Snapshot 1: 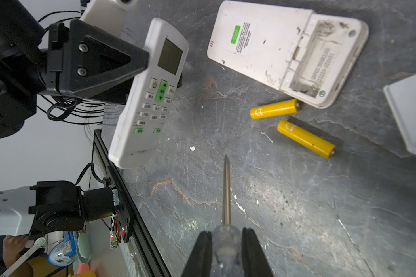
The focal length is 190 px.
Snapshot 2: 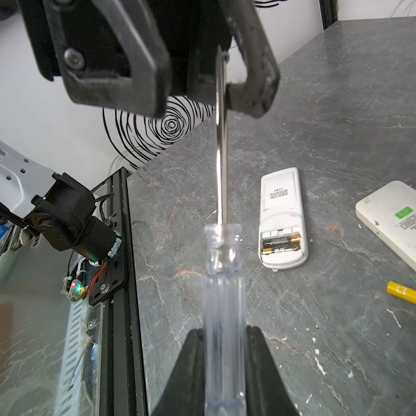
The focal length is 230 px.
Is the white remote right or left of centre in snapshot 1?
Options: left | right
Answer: left
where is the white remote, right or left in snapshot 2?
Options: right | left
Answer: right
